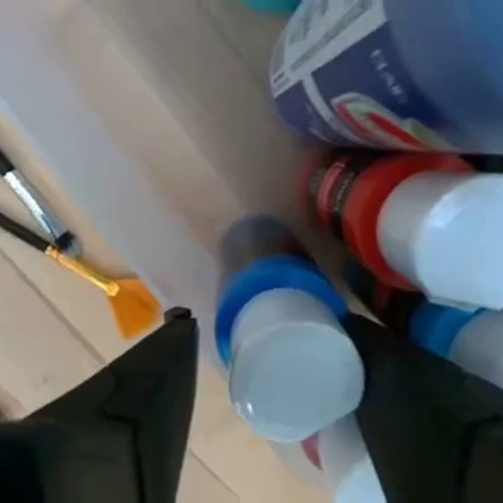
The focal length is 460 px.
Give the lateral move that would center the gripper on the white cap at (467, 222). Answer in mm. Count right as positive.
33
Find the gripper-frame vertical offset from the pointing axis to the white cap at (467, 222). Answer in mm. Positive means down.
-32
